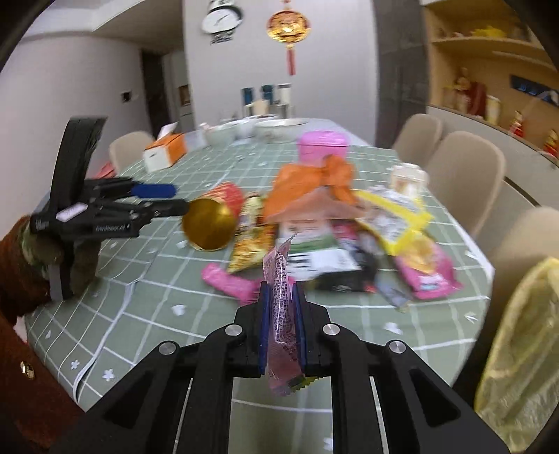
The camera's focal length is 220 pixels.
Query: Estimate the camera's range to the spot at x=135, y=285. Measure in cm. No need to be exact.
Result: 21 cm
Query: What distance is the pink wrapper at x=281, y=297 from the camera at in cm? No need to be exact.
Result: 11 cm
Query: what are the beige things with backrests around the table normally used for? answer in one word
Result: sitting
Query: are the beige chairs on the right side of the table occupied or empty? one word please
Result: empty
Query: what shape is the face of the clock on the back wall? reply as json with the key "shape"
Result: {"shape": "round"}
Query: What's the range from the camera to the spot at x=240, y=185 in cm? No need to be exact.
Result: 40 cm
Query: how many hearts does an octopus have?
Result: an octopus has three hearts.
